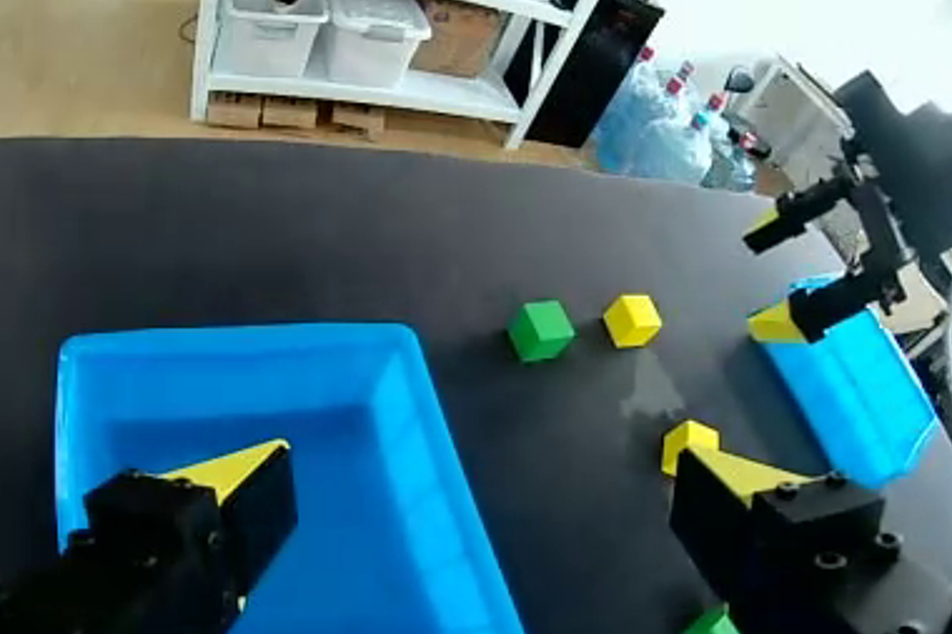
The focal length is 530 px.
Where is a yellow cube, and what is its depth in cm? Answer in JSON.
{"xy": [635, 322], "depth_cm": 38.9}
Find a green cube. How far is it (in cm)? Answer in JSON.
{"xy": [539, 334], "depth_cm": 34.4}
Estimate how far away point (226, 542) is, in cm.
7.3
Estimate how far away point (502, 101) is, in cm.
180.5
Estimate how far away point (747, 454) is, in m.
0.38
